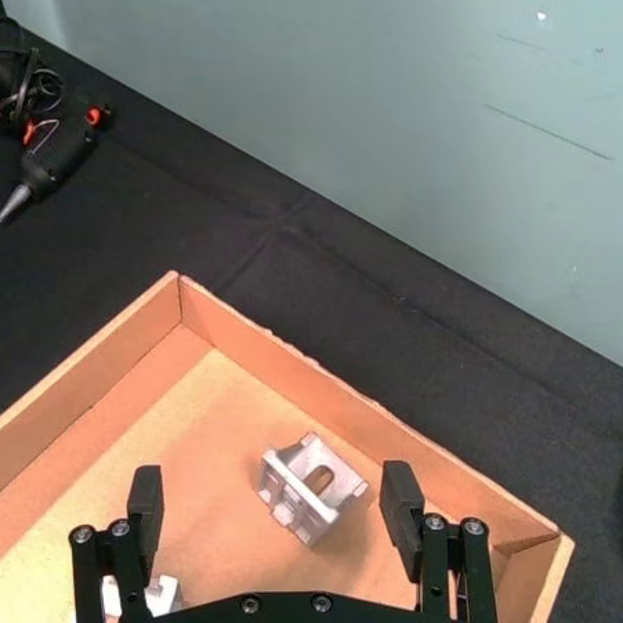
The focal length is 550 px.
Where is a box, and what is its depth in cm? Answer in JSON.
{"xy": [187, 388], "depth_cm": 27.1}
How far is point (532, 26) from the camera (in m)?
0.457
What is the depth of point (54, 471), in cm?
24.2
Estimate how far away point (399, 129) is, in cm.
60.5
